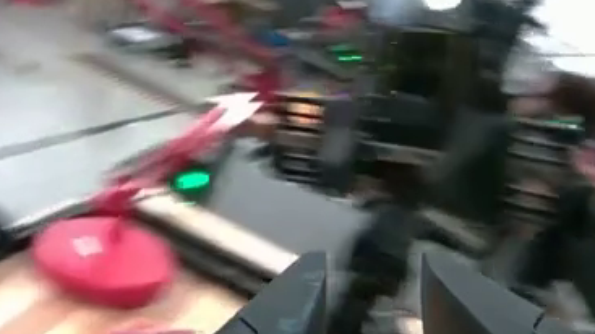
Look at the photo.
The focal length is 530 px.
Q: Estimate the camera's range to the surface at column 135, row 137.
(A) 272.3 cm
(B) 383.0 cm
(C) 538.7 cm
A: (B)
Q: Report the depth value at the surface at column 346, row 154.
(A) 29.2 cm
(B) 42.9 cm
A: (A)
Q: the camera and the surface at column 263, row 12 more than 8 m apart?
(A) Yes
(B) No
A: (B)
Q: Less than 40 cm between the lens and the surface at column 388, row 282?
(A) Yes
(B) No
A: (B)
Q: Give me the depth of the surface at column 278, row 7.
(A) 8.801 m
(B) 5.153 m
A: (B)
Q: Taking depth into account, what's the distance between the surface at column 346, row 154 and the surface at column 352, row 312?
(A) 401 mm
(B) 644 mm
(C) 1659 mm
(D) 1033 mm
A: (A)
